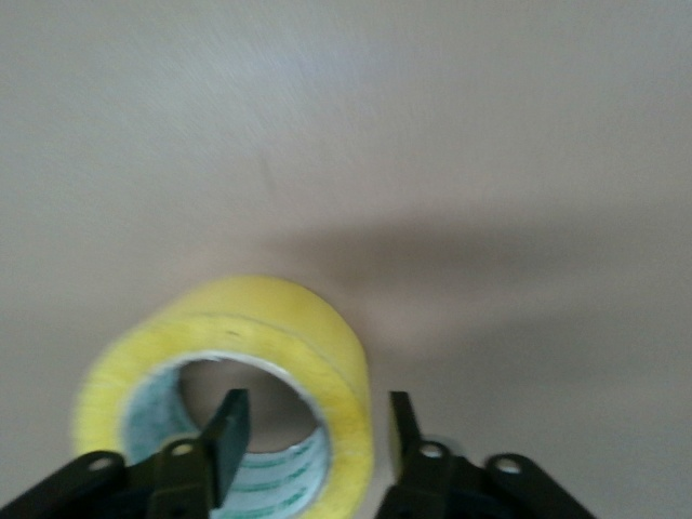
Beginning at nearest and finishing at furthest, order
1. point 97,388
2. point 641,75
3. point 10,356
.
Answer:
point 97,388
point 641,75
point 10,356

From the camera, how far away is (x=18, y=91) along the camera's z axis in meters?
0.182

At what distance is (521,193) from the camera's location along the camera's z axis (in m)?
0.182

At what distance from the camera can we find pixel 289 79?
17.7cm

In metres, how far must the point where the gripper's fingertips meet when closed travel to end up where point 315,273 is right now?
0.062

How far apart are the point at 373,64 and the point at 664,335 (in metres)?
0.182

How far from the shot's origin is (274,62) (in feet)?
0.575

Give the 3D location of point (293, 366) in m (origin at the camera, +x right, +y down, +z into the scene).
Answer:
(-0.018, 0.035, 0.140)

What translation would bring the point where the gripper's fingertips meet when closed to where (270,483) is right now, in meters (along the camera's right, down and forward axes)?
(-0.022, 0.035, 0.012)

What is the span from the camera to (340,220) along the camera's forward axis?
0.188 meters

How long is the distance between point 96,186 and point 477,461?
22.6cm

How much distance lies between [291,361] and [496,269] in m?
0.104

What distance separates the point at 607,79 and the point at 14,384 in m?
0.313

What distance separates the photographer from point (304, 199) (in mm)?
187

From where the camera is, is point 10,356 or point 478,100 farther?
point 10,356

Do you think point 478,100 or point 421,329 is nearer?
point 478,100

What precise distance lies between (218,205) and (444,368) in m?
0.130

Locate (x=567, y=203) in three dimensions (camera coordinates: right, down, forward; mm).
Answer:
(96, -25, 183)

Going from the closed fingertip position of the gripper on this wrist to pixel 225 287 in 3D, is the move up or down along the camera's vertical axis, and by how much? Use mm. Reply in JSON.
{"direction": "up", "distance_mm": 49}

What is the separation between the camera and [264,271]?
19.5cm

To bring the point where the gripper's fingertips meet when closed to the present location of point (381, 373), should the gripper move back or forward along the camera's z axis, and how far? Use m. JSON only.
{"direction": "forward", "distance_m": 0.039}

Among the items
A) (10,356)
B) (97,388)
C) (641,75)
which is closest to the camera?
(97,388)

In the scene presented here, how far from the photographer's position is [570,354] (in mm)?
197

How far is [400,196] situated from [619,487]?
0.610ft

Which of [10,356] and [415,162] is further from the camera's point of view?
[10,356]

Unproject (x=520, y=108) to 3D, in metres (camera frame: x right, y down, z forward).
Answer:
(0.072, -0.064, 0.175)

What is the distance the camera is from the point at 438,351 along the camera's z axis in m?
0.199
